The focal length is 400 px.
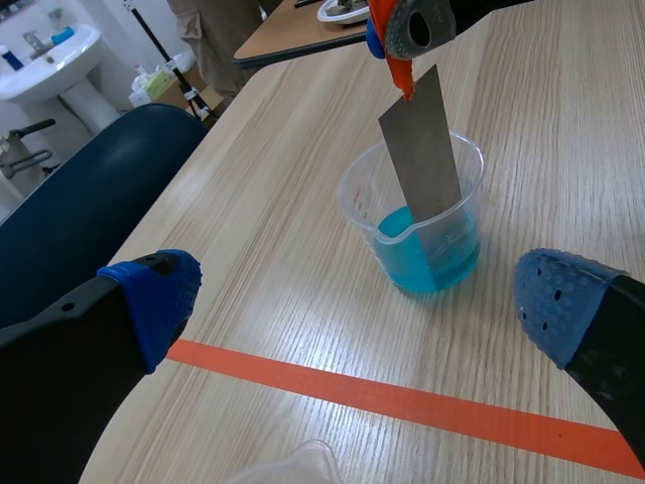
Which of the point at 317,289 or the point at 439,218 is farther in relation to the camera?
the point at 317,289

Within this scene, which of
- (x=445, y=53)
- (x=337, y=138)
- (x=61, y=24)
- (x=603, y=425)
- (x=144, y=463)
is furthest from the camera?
(x=61, y=24)

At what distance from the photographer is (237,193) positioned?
18.79 inches

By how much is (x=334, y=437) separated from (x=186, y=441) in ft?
0.380

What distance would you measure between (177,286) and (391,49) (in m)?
0.126

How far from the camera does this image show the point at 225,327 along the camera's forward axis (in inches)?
13.66

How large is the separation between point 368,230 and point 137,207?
0.479 meters

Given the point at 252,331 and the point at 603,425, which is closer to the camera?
the point at 603,425

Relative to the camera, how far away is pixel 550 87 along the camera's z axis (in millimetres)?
387

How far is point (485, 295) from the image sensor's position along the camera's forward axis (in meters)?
0.274

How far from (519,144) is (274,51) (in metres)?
0.540

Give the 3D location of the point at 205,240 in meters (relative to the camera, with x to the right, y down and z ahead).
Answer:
(-0.134, -0.011, 0.441)

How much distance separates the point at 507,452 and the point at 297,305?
18.2 cm

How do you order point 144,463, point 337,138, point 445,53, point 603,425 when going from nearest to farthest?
1. point 603,425
2. point 144,463
3. point 337,138
4. point 445,53

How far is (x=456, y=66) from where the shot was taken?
18.69 inches

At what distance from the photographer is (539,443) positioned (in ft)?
0.683

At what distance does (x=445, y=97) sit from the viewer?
1.449 feet

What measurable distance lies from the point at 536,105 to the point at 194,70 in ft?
6.341

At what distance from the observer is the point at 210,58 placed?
1090 mm

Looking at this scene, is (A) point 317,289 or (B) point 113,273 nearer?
(B) point 113,273

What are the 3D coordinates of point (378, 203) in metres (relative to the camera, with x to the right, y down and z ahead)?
(0.041, -0.036, 0.306)

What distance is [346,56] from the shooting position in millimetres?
611

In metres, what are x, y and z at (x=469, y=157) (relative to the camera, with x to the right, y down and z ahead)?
(0.092, -0.059, 0.254)
